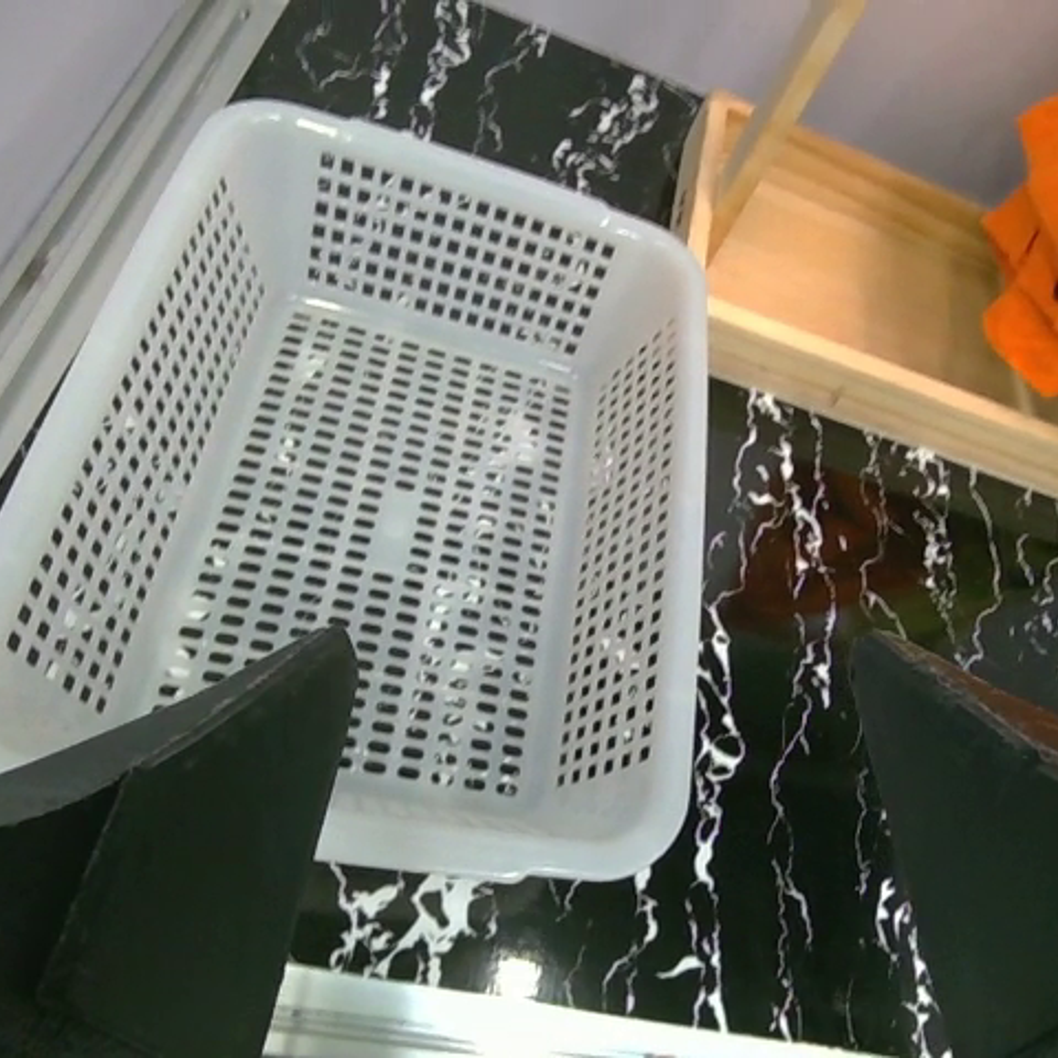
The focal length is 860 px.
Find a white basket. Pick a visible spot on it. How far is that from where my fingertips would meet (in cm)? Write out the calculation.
Where the fingertips would meet: at (609, 649), depth: about 14.9 cm
White basket: at (384, 391), depth: about 49.3 cm
Forward = object depth - fingertip depth = 49.3 - 14.9 = 34.4 cm
Right of the fingertips: about -13.3 cm
Down from the fingertips: about -10.3 cm
Straight-line distance = sqrt(forward^2 + right^2 + down^2) = sqrt(34.4^2 + (-13.3)^2 + (-10.3)^2) = 38.3 cm
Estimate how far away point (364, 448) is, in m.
0.472
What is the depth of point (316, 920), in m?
0.370
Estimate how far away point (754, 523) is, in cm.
54.8
